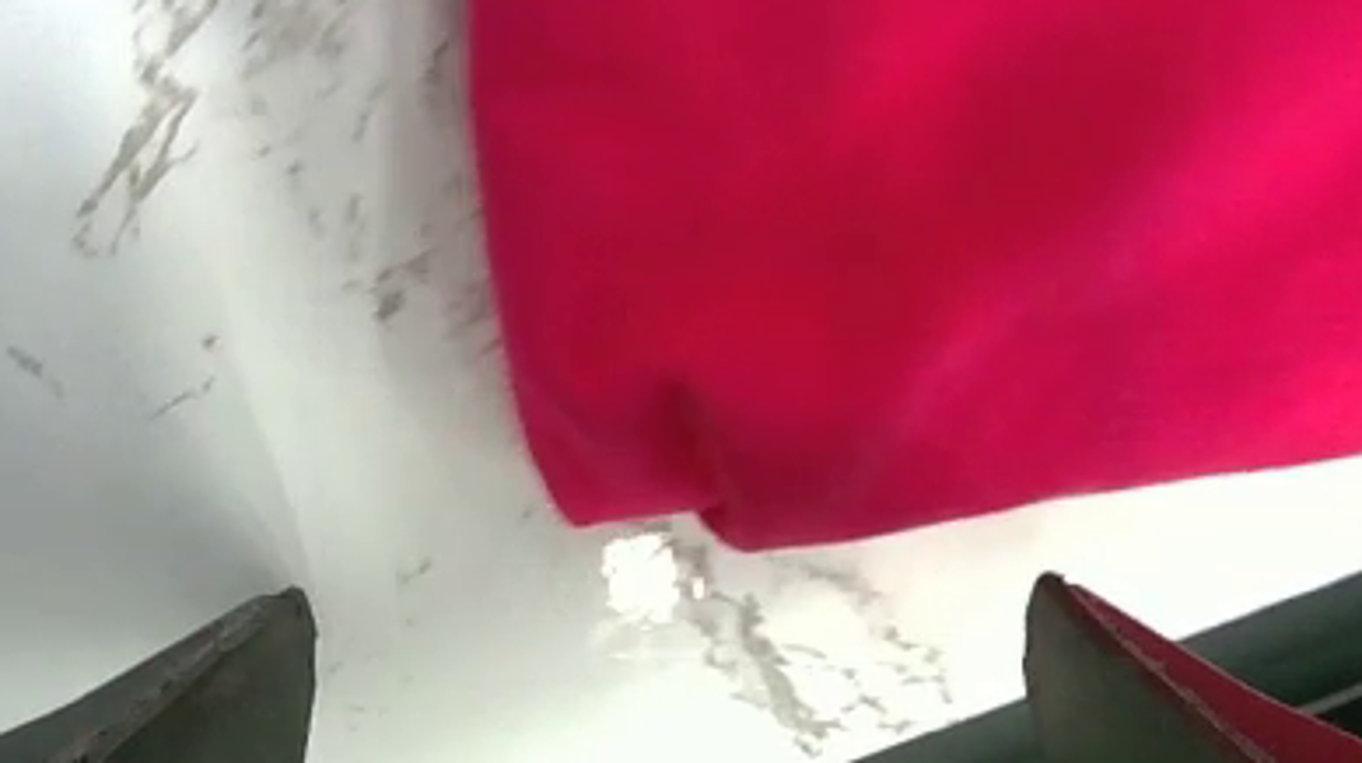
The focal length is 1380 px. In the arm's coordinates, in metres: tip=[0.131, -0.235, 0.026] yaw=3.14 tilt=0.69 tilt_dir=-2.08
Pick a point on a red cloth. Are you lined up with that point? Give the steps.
Red cloth: at (1066, 50)
Going straight down, the gripper lands at: (608, 571)
Offset right in the image ≈ 0.047 m
Offset up in the image ≈ 0.060 m
Image right, in the arm's axes = (cos(yaw), sin(yaw)) = (cos(3.14), sin(3.14)) = (-1.000, 0.002)
Image up, in the arm's axes = (-sin(yaw), cos(yaw)) = (-0.002, -1.000)
Move = offset right · image right + offset up · image up = 0.047 · (-1.000, 0.002) + 0.060 · (-0.002, -1.000) = (-0.047, -0.060) m
Target = tip + move = (0.131, -0.235) + (-0.047, -0.060) = (0.084, -0.295) m
Distance to move = √((-0.047)² + (-0.060)²) = 0.076 m
Lined up (within 0.02 m)? 0.076 ≥ 0.02, so no
